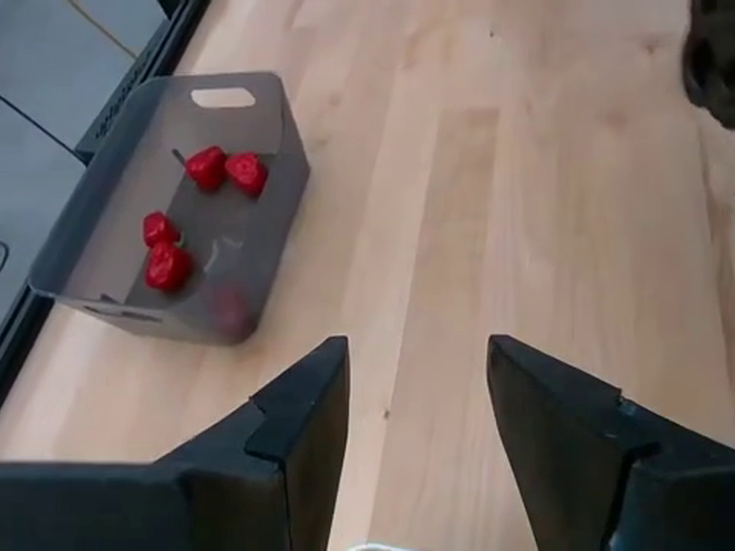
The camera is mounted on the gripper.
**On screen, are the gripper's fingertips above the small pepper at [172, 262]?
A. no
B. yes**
A

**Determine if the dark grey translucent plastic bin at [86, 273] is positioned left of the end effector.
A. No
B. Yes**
B

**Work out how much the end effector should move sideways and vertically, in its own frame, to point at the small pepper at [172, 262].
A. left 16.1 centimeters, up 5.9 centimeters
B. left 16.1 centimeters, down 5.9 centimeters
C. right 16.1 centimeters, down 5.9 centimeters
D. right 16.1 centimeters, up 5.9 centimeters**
B

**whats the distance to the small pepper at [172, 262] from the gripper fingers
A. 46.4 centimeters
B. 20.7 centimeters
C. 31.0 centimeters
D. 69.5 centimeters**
C

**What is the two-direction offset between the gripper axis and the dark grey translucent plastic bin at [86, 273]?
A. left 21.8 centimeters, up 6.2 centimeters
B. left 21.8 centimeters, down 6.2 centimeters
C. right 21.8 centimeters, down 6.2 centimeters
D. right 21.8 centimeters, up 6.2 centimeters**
B

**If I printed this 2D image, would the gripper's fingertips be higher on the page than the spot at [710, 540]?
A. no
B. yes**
B

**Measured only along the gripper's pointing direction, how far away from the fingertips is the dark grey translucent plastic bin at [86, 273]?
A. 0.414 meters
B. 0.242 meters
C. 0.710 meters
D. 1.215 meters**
B

